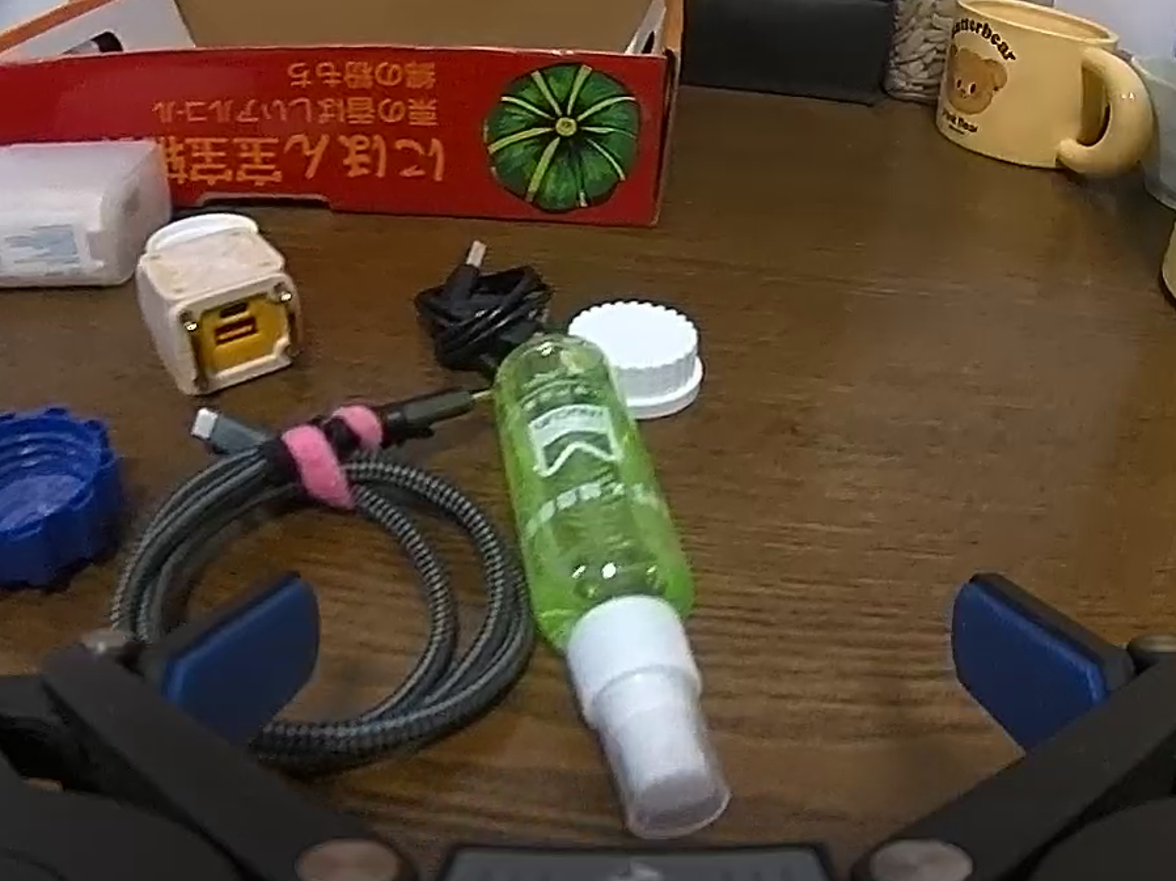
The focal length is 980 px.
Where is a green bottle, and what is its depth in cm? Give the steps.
Pixel: (610, 584)
Edges: (534, 612), (684, 558)
Apparent size = sqrt((684 - 534)**2 + (612 - 558)**2) = 159 px
Physical size ~ 3.1 cm
Depth = focal length * physical size / apparent size = 980 * 3.1 / 159 = 19.1 cm
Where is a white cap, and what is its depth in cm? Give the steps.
Pixel: (633, 666)
Edges: (598, 733), (699, 700)
Apparent size = sqrt((699 - 598)**2 + (733 - 700)**2) = 106 px
Physical size ~ 1.8 cm
Depth = focal length * physical size / apparent size = 980 * 1.8 / 106 = 16.6 cm
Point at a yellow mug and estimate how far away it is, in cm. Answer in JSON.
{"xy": [1040, 88], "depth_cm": 46.7}
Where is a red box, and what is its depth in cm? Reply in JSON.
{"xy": [400, 88], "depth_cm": 35.0}
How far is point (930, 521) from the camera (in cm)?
23.9
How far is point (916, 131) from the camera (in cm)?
52.1
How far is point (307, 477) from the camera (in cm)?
21.5
